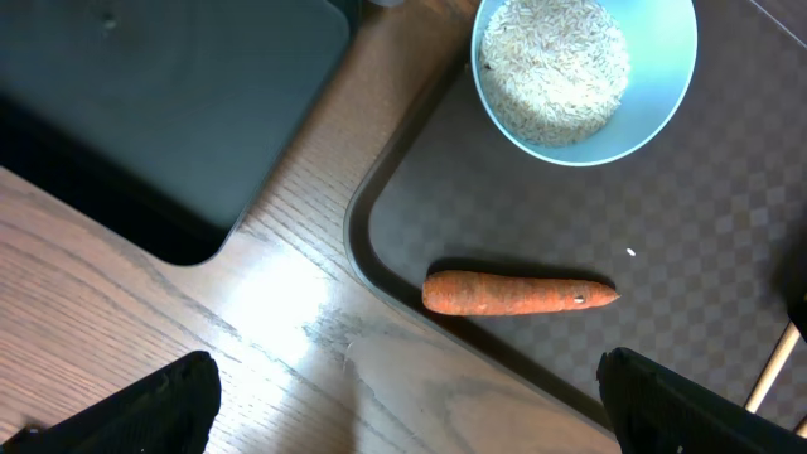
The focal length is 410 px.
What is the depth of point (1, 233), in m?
0.26
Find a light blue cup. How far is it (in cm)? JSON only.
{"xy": [657, 20], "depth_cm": 22.6}
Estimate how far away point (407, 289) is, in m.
0.28
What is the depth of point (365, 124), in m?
0.26
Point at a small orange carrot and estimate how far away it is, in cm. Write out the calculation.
Pixel: (460, 291)
Opposite edges: (520, 278), (520, 313)
Size in the image = 313 − 278 = 35 px
Actual size ≈ 2.2 cm
Distance from the camera = focal length × actual size / size in the image = 410 × 2.2 / 35 = 25.8 cm
